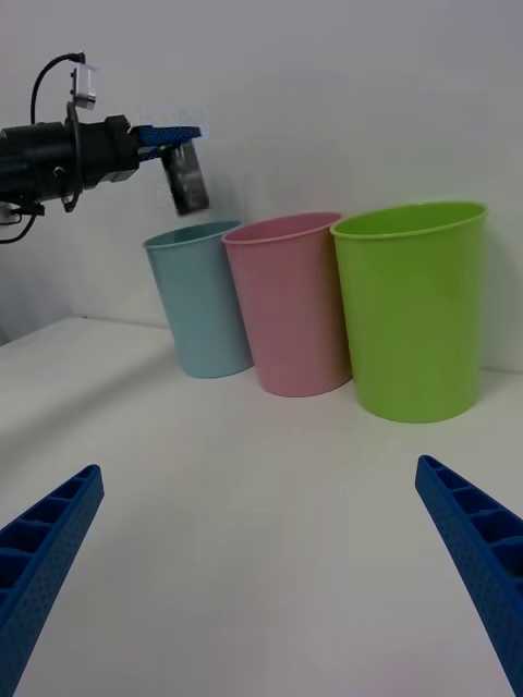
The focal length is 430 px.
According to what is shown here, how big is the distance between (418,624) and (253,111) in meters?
0.596

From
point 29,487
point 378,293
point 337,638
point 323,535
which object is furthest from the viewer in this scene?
point 29,487

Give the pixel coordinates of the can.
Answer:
(186,181)

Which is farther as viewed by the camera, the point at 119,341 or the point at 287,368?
the point at 119,341

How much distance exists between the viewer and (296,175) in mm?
580

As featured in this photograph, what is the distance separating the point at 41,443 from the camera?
571mm

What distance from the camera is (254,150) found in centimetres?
60.3

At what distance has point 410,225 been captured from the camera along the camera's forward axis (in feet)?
1.645

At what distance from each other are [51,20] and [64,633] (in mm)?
887

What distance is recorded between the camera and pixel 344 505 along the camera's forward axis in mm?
385

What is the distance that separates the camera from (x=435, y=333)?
1.362 feet

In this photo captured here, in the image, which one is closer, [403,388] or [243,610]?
[243,610]

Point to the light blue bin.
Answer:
(202,306)

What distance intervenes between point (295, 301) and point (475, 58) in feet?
0.949

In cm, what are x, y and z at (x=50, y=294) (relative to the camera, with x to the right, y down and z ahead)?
(-54.9, -15.3, 113.4)

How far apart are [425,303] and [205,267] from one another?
0.956 ft

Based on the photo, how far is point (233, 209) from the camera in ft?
2.211

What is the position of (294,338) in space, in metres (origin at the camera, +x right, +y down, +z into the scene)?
(0.046, -0.017, 0.524)

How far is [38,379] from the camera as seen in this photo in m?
0.774
